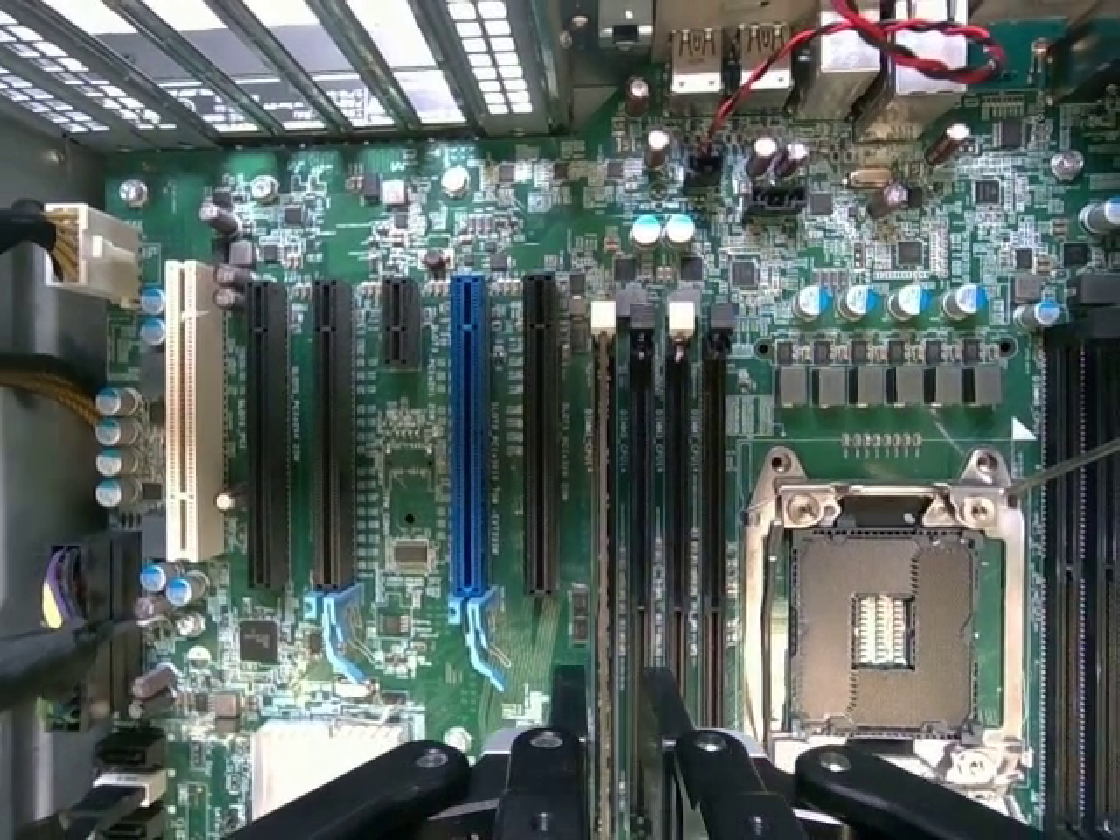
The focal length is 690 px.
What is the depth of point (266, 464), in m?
0.200
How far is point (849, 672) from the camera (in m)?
0.193
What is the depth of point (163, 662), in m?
0.211
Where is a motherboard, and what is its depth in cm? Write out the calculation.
Position in the image: (480, 415)
Endpoints: (106, 452), (1047, 423)
Size in pixels = sqrt((1047 - 106)**2 + (452 - 423)**2) = 941 px
Physical size ~ 27.2 cm
Depth = focal length * physical size / size in pixels = 690 * 27.2 / 941 = 19.9 cm
